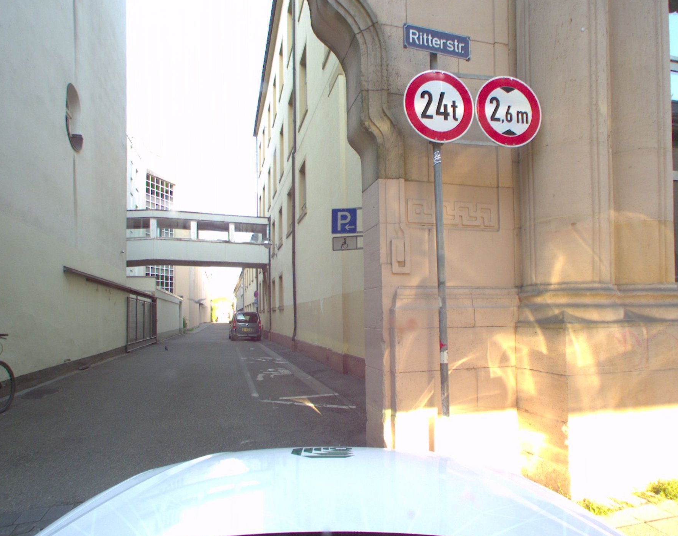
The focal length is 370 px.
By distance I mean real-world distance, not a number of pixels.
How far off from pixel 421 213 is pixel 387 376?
145 centimetres

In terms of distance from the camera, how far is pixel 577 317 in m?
3.06

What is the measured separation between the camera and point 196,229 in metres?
20.6

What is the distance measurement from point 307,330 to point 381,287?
9160 mm

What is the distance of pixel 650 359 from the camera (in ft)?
10.4

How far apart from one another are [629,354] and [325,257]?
7350 mm

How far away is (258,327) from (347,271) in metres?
15.2

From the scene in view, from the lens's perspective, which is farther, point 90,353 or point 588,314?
point 90,353

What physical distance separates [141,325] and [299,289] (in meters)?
10.0

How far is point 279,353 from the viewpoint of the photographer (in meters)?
13.6

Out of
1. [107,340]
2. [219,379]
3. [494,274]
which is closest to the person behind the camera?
[494,274]

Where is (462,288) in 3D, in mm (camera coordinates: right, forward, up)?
(1096, 3402, -193)

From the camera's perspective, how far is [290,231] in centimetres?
1503

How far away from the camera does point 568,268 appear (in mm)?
3225

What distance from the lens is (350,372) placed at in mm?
7694

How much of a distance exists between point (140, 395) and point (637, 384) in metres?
6.41

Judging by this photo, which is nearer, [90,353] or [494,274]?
[494,274]

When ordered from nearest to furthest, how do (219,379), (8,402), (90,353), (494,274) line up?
(494,274) < (8,402) < (219,379) < (90,353)

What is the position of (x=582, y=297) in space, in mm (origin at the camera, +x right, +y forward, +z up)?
(1968, 3139, -247)

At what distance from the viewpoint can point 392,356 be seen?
3.04m

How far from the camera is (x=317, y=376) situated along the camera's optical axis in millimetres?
7807

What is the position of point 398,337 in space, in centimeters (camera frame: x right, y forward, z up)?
(48, 308, -57)

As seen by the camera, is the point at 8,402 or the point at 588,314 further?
the point at 8,402
